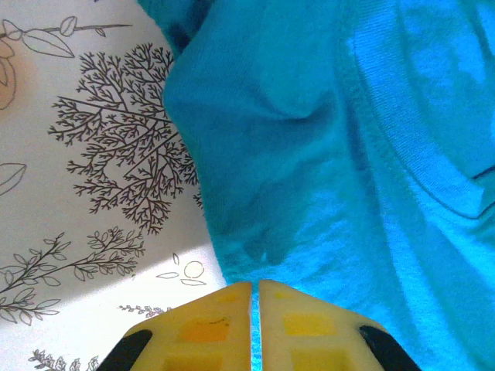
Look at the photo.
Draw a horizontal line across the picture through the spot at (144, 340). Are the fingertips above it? yes
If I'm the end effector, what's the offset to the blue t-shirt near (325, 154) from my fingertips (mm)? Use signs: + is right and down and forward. 25, -35, 32
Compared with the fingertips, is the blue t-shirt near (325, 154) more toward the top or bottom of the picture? top
